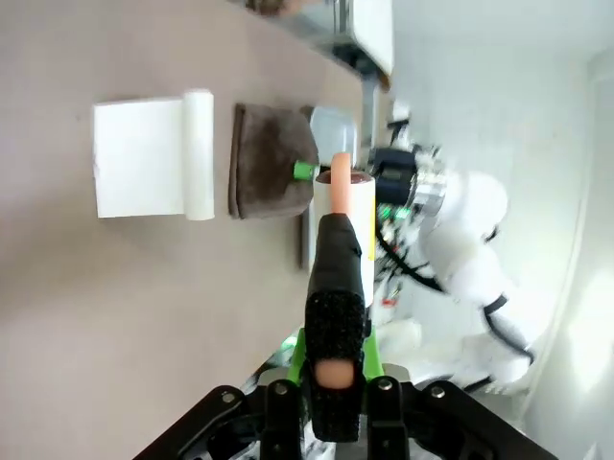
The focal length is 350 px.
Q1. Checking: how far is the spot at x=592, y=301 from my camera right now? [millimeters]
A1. 2446 millimeters

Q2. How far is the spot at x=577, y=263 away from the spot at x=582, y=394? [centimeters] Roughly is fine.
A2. 150 centimeters

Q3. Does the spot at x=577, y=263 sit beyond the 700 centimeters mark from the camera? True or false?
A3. False

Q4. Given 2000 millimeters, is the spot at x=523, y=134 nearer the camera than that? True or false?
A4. False

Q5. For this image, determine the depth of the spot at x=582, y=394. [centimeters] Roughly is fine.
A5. 212 centimeters

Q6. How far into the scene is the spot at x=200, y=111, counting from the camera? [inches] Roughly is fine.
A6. 10 inches

